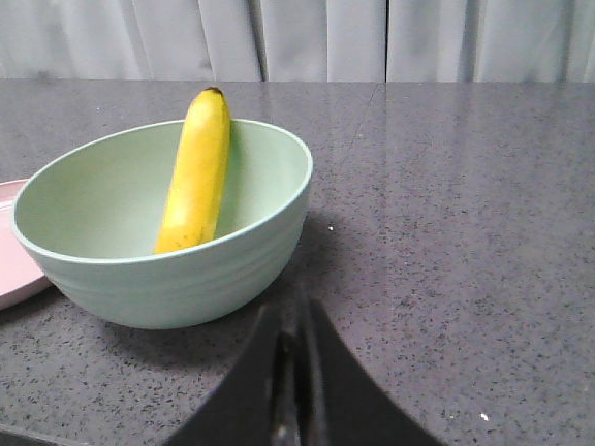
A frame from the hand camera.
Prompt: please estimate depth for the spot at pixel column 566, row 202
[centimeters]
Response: approx. 45.3 cm

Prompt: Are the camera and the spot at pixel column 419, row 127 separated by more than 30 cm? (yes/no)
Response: yes

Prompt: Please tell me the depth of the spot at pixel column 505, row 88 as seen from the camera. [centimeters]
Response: approx. 70.2 cm

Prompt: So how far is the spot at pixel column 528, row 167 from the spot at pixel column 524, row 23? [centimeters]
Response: approx. 27.3 cm

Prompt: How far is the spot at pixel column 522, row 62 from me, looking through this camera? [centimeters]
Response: approx. 70.2 cm

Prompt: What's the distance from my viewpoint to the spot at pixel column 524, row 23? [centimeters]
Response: approx. 67.4 cm

